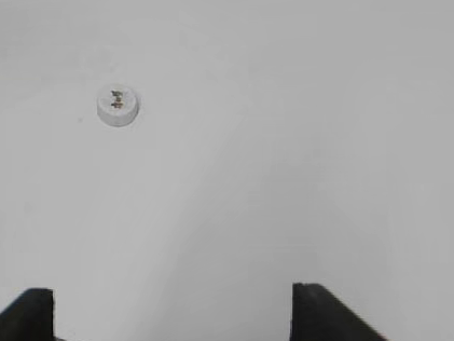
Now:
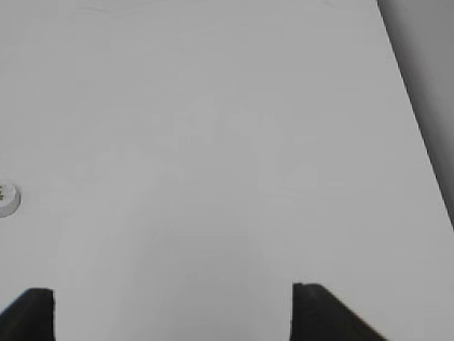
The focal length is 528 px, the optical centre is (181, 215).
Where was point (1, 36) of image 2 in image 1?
out of view
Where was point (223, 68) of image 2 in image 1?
[392, 3]
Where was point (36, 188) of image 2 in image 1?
[156, 102]
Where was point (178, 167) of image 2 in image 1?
[311, 112]
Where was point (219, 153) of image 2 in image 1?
[361, 106]
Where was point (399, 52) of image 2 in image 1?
out of view
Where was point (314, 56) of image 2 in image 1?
out of view
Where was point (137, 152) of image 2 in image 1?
[270, 85]
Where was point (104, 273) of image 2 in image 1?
[206, 211]
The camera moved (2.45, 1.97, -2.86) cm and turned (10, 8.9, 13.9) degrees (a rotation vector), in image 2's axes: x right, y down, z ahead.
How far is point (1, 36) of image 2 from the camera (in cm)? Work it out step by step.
Match in image 1: out of view, so can't triangulate
Depth by eye ≈ 51.4 cm
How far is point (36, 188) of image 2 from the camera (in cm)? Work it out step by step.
Match in image 1: (156, 102)
Lens distortion: small
Corrected for the turn = (156, 102) rotated by (-10, -8.9, -13.9) degrees = (59, 213)
Shift in y = 213 − 188 = 25 px
Pixels from centre = 213 − 215 = -2 px
Depth = (focal length × move down − pixels from centre × move ahead) ÷ shift = (528 × 1.97 − (-2) × (-2.86)) ÷ 25 = (1040.16 − 5.72) ÷ 25 = 1034.44 ÷ 25 = 41.4 cm
